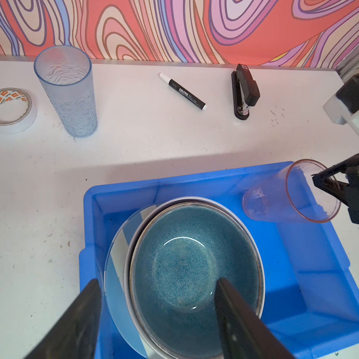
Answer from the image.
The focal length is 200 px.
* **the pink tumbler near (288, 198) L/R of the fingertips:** right
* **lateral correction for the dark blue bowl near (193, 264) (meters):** 0.05 to the right
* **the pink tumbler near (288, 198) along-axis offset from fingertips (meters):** 0.17
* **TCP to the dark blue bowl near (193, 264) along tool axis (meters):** 0.12
